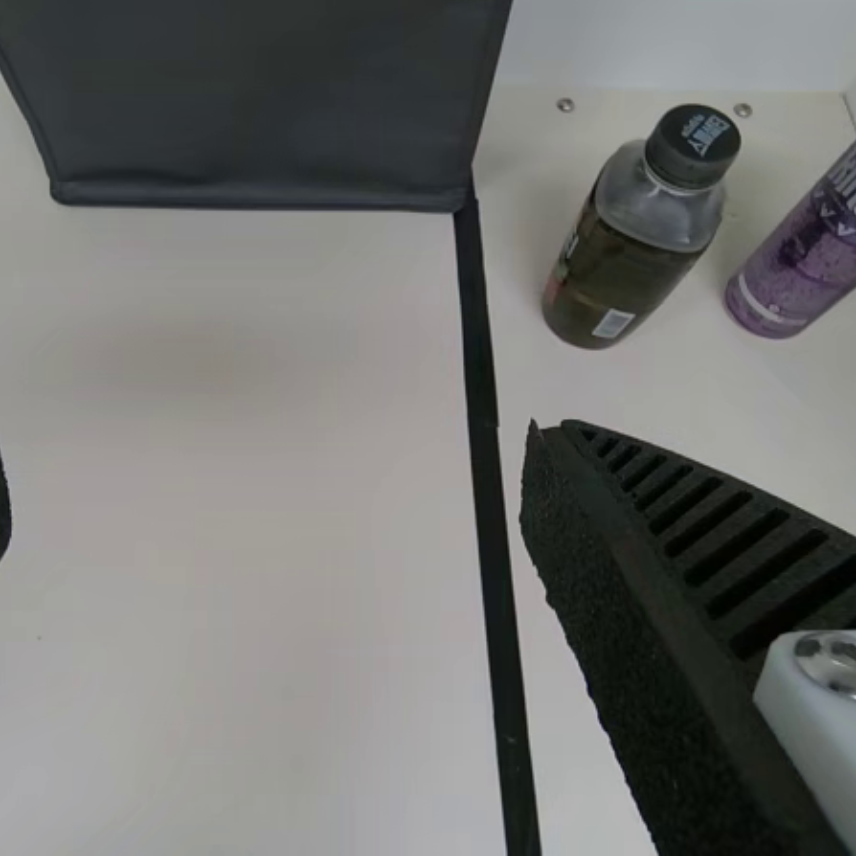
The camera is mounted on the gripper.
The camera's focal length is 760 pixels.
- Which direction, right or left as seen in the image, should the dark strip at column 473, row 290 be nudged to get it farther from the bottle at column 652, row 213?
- left
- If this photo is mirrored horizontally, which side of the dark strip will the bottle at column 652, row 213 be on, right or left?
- left
